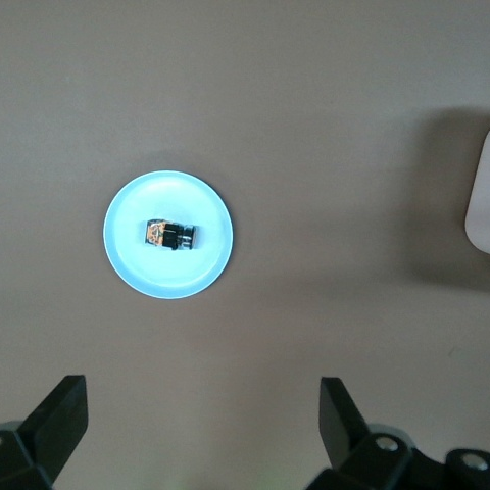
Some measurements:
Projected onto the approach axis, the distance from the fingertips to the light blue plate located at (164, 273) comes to 0.429 m.
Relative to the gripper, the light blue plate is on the left.
